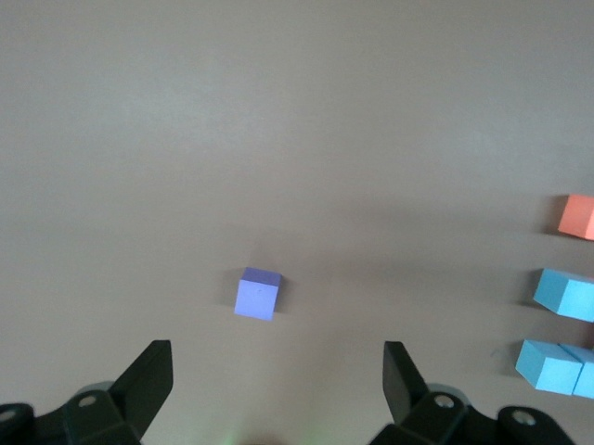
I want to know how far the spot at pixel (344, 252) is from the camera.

0.607 m or so.

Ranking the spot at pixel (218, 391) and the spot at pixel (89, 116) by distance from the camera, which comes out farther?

Looks like the spot at pixel (218, 391).

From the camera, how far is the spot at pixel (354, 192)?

Depth: 0.587 m.

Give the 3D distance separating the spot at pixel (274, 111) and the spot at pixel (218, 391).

The distance is about 0.508 m.

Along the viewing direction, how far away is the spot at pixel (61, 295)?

Roughly 0.628 m.

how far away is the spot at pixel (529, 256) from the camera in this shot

About 0.604 m from the camera.

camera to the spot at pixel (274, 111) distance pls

It's 0.564 m away.

